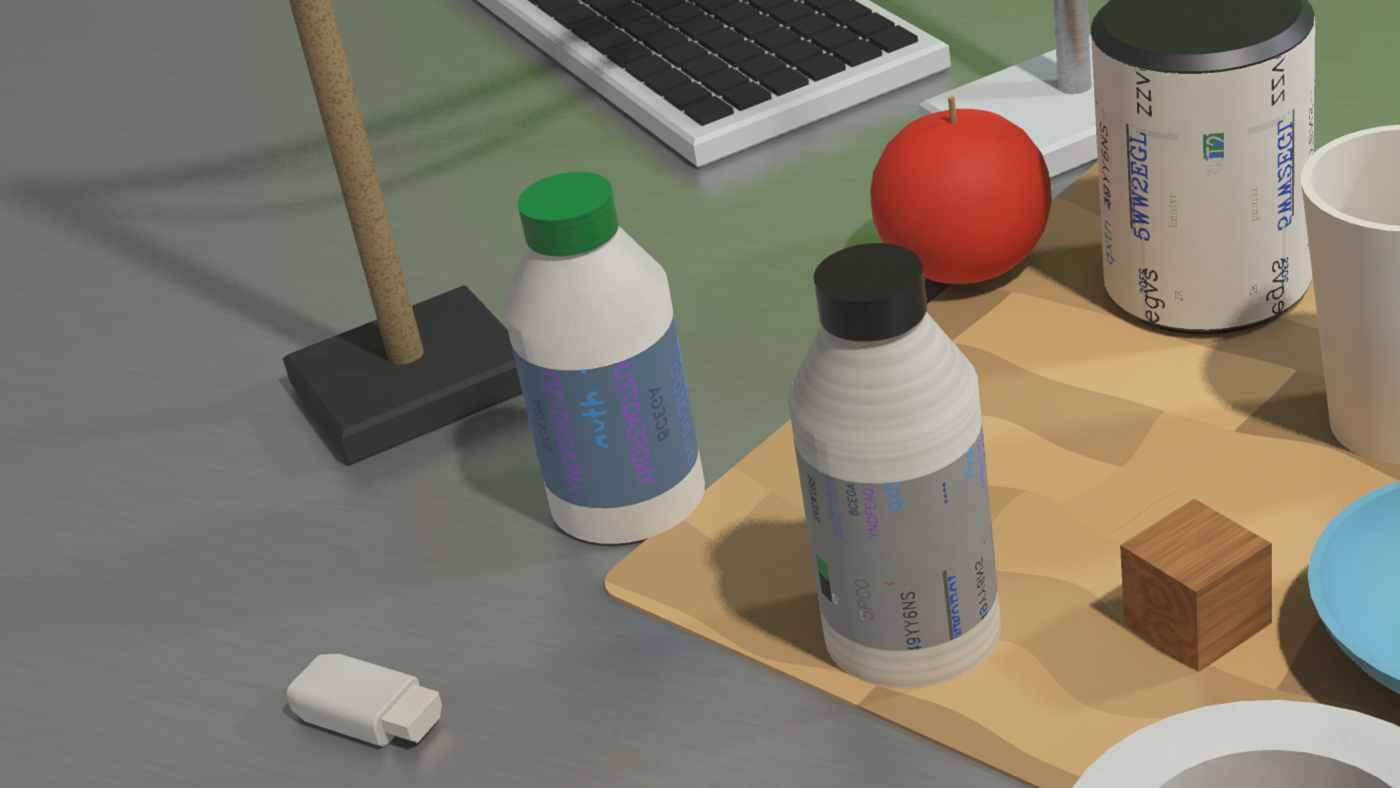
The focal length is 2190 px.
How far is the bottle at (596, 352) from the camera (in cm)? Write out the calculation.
Real span ≈ 12.5 cm
Edge pixels: (561, 173), (634, 540)
Span in the image = √((634 − 561)² + (540 − 173)²) = 374 px
Distance from the camera = focal length × real span / span in the image = 2190 × 12.5 / 374 = 73.2 cm
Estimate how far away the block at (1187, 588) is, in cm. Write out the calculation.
Real span ≈ 4.8 cm
Edge pixels: (1130, 627), (1263, 538)
Span in the image = √((1263 − 1130)² + (627 − 538)²) = 160 px
Distance from the camera = focal length × real span / span in the image = 2190 × 4.8 / 160 = 65.7 cm
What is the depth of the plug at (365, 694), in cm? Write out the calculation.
Real span ≈ 2.4 cm
Edge pixels: (352, 736), (375, 665)
Span in the image = √((375 − 352)² + (736 − 665)²) = 75 px
Distance from the camera = focal length × real span / span in the image = 2190 × 2.4 / 75 = 70.1 cm
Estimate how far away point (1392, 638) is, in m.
0.629
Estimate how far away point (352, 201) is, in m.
0.775
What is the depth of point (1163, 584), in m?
0.631
